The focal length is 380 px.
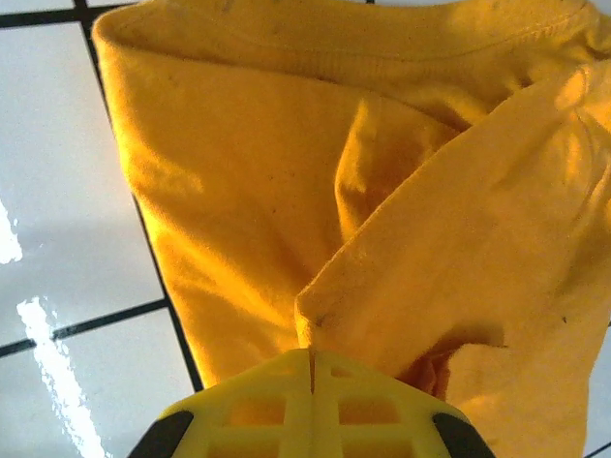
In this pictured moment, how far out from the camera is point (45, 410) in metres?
0.14

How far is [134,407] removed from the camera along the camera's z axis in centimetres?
14.9

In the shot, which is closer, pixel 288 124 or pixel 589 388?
pixel 288 124

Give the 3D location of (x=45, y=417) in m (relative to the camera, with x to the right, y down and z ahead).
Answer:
(-0.096, 0.070, 0.139)

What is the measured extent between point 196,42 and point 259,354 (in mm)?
119

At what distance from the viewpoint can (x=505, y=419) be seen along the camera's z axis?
0.663 feet

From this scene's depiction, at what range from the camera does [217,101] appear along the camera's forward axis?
0.434ft

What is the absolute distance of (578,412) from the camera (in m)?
0.23

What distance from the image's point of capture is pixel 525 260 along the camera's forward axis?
18.7cm

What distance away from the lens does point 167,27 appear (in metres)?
0.12

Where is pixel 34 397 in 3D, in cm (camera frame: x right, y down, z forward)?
(-9.8, 6.1, 13.6)

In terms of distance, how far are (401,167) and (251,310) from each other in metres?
0.09

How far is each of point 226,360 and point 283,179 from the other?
75 mm

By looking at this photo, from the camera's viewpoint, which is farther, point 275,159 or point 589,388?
point 589,388

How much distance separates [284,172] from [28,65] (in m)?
0.09

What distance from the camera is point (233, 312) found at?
0.491ft

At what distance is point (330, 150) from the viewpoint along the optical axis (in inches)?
5.95

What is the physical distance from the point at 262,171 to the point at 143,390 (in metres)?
0.10

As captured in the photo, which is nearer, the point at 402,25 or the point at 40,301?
the point at 40,301

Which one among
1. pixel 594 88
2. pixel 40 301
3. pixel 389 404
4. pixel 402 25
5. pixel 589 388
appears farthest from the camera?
pixel 589 388

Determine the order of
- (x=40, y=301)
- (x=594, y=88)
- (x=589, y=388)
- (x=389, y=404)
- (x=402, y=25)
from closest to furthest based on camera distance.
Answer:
(x=389, y=404) → (x=40, y=301) → (x=402, y=25) → (x=594, y=88) → (x=589, y=388)

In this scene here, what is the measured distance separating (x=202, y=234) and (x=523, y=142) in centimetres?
14.6

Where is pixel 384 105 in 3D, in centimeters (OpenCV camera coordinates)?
(3.2, -4.9, 15.3)
